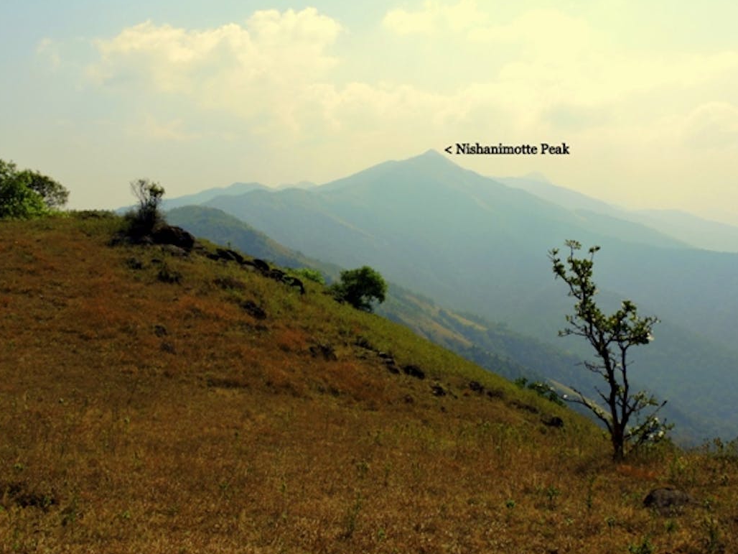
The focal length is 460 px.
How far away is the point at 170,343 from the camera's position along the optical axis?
28337mm

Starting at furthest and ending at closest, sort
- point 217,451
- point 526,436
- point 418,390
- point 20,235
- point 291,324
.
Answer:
point 20,235 → point 291,324 → point 418,390 → point 526,436 → point 217,451

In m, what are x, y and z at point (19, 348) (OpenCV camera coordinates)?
(-17.90, 3.71, 24.07)

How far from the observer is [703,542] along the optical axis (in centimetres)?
985

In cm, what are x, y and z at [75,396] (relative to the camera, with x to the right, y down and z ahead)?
(-1213, 498, 1937)

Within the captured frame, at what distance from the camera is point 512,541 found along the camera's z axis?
1012 cm

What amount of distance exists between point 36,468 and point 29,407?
6.52 meters

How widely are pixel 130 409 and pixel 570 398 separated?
17.1 m

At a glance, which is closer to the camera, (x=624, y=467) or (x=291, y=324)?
(x=624, y=467)

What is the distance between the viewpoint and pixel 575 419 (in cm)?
4036

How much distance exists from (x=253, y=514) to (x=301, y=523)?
126 cm

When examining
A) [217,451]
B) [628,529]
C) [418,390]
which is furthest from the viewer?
[418,390]

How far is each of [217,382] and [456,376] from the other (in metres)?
20.2

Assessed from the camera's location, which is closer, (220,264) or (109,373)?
(109,373)

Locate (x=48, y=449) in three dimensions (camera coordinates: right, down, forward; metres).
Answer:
(-9.11, 4.92, 13.32)

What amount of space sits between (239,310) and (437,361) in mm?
17367

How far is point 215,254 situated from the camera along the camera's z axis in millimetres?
51175

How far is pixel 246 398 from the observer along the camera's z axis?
23.3 m

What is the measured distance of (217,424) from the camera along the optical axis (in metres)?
18.5

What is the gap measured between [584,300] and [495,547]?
443 inches

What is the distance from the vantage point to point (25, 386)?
19.5 metres

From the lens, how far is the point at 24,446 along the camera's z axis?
43.8ft

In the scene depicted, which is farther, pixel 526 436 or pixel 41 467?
pixel 526 436
